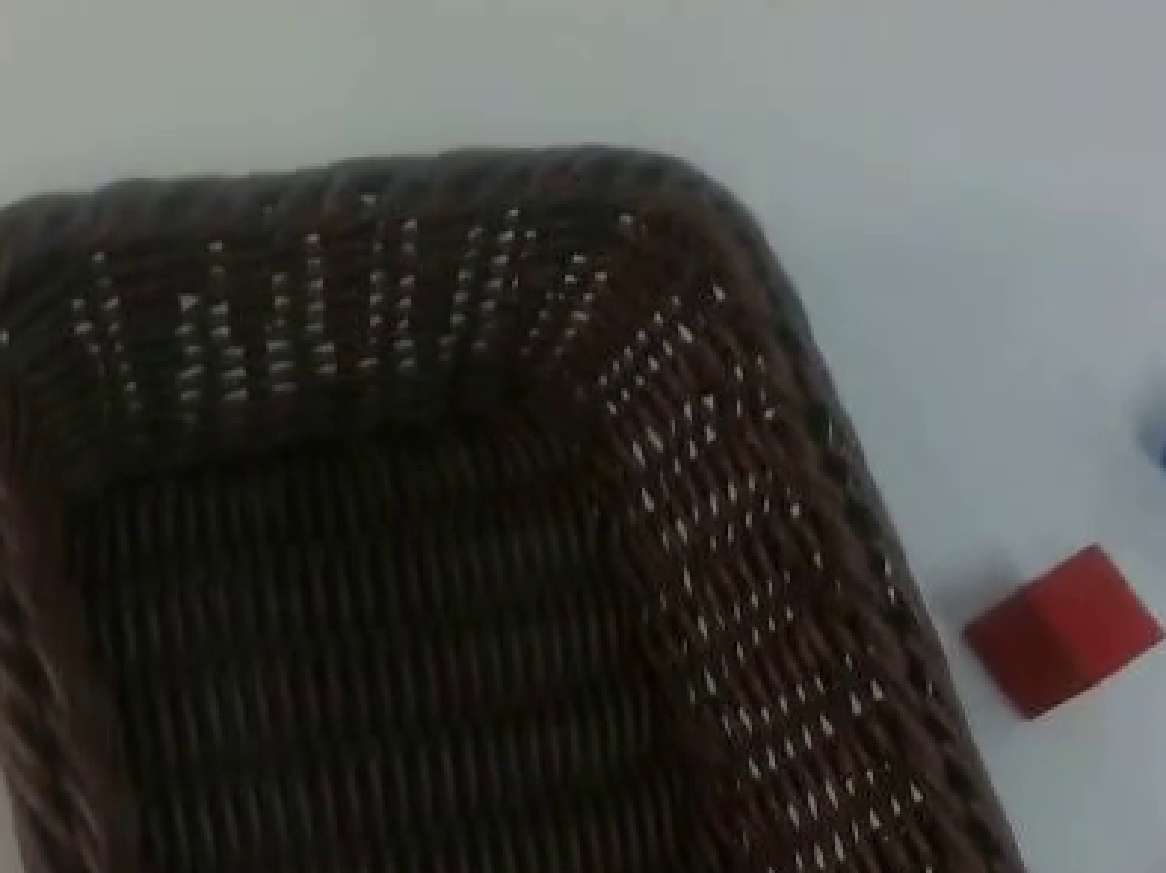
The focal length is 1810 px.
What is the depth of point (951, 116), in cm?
53.8
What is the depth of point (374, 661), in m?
0.415
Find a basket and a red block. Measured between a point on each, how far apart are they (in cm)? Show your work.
Basket: at (504, 803), depth ≈ 40.9 cm
Red block: at (1075, 625), depth ≈ 44.4 cm
Offset across the image ≈ 14.7 cm
Depth offset = 44.4 - 40.9 = 3.5 cm
Distance = √(offset across the image² + depth offset²) = √(14.7² + 3.5²) = 15.1 cm
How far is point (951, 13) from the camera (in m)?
0.555
